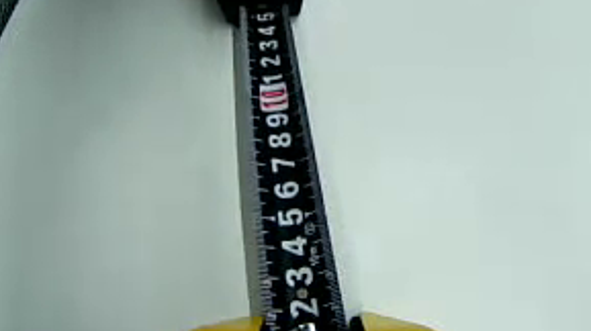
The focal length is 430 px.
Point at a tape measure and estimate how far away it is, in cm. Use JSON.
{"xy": [307, 327], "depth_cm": 11.0}
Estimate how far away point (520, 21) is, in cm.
20.8
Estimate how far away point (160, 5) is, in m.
0.22
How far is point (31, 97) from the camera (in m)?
0.19
